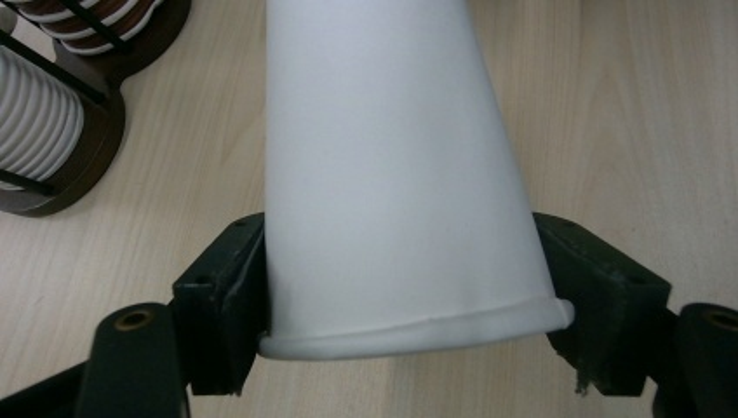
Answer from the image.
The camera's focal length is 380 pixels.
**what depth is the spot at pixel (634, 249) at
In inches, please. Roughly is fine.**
6 in.

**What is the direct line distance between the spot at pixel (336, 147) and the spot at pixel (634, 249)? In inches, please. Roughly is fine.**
Roughly 6 in.

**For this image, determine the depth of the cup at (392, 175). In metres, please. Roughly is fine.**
I'd estimate 0.07 m.

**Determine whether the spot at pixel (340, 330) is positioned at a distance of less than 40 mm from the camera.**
No.

